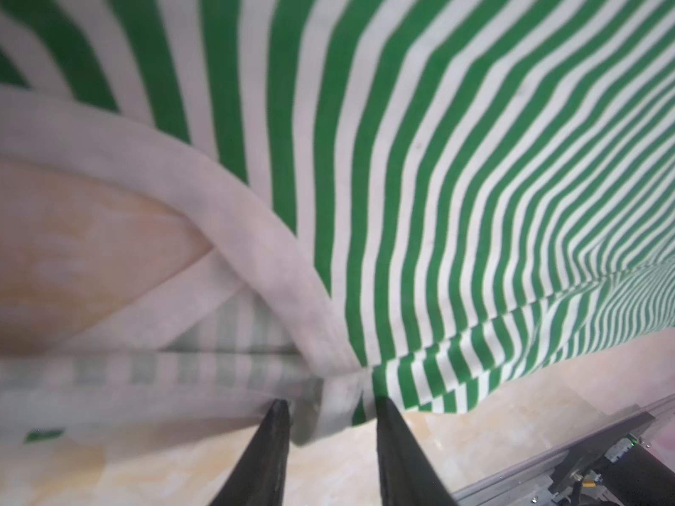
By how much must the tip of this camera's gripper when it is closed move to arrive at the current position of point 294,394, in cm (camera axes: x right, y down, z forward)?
(-1.1, -1.0, -0.7)

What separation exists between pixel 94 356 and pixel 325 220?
6.0cm

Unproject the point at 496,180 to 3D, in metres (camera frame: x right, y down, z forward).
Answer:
(0.048, -0.021, 0.087)

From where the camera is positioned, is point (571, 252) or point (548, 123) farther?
point (571, 252)

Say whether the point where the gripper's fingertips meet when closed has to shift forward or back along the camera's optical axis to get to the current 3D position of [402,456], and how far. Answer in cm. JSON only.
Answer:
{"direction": "back", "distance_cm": 2.6}

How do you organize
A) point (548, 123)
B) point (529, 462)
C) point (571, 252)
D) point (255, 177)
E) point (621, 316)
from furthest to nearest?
point (529, 462) > point (621, 316) > point (571, 252) > point (548, 123) > point (255, 177)

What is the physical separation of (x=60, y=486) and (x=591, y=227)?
19.3 centimetres

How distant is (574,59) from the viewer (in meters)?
0.078

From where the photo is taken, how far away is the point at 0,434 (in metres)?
0.061

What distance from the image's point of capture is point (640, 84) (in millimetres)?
91

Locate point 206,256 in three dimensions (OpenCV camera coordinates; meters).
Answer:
(-0.030, 0.001, 0.064)

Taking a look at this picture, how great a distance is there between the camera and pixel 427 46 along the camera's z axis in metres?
0.061

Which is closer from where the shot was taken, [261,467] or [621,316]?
[261,467]

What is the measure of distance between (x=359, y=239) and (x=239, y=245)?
0.032 meters

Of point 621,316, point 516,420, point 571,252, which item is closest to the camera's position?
point 571,252

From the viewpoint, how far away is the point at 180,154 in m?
0.054

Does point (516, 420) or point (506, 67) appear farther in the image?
point (516, 420)

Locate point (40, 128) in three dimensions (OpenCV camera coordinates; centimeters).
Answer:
(-4.8, -1.9, 4.5)

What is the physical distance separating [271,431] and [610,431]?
0.407m

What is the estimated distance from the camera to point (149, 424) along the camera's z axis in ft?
0.255

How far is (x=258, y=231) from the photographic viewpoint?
0.065 m

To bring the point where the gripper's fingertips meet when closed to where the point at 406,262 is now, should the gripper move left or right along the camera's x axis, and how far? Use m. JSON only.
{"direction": "right", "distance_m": 0.024}

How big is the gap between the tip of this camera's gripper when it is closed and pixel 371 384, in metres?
0.017

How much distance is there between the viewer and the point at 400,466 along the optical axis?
65mm

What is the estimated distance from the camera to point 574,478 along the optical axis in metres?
0.324

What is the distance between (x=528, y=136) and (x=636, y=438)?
1.471ft

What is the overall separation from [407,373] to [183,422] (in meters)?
0.074
